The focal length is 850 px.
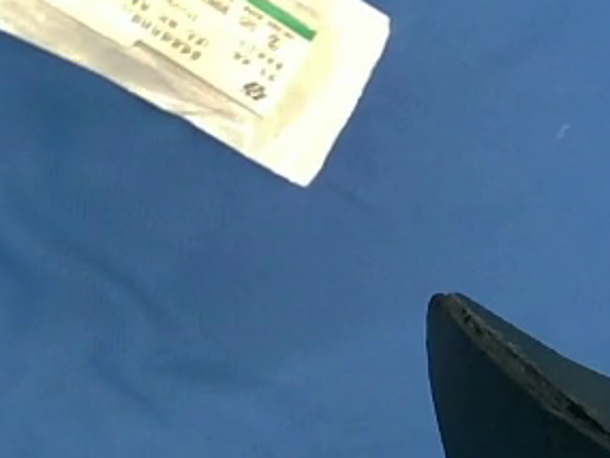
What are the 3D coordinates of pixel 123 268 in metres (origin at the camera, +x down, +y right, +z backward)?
(0.013, -0.060, -0.276)

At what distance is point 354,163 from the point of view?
283 millimetres

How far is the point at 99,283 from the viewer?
0.904ft

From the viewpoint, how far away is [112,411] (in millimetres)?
290

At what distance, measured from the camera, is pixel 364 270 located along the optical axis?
29.6 cm

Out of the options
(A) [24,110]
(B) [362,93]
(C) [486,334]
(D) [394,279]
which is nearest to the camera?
(C) [486,334]

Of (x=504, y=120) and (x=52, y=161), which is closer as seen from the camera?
(x=52, y=161)

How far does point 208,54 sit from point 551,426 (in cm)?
18.8

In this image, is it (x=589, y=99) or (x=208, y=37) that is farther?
(x=589, y=99)

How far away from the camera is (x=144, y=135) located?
265 mm

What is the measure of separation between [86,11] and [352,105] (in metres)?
0.089

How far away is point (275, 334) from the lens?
0.969 ft

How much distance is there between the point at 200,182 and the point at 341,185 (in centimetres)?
4.8

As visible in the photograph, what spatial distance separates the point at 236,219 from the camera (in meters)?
0.280

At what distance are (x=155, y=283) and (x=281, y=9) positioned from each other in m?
0.098

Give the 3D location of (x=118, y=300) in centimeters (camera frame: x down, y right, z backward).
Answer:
(2.4, -6.3, -27.9)

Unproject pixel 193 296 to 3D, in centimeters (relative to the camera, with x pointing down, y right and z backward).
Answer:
(2.3, -3.8, -28.4)

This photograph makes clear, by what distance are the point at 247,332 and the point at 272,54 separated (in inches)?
3.77

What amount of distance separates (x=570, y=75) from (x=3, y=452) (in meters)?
0.233

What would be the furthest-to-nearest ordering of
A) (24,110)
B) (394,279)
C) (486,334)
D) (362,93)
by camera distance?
(394,279) → (362,93) → (24,110) → (486,334)

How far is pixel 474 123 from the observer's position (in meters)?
0.288

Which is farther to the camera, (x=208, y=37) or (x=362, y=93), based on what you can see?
(x=362, y=93)

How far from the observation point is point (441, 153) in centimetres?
28.9
